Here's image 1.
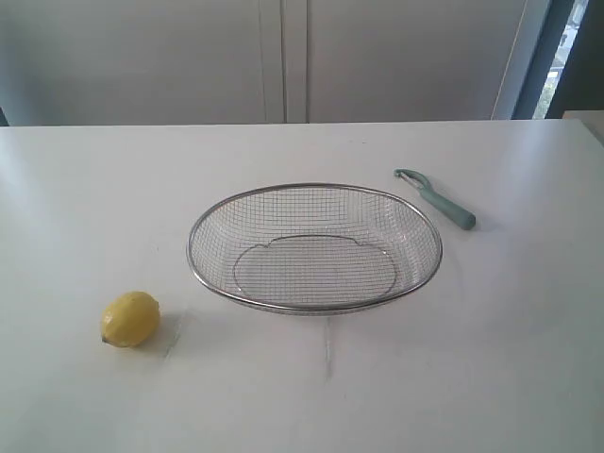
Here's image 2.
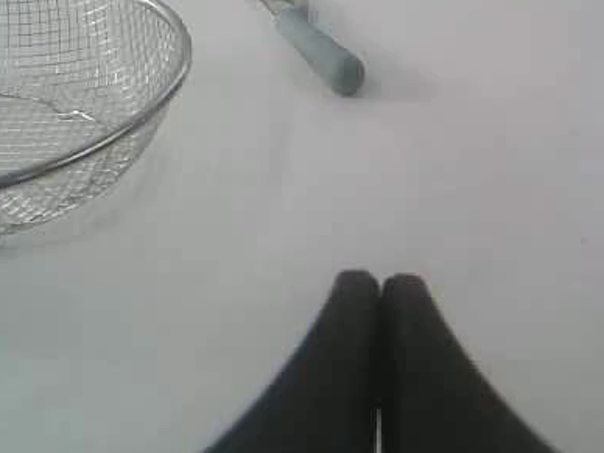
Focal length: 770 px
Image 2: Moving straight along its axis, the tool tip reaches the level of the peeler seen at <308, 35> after 376 mm.
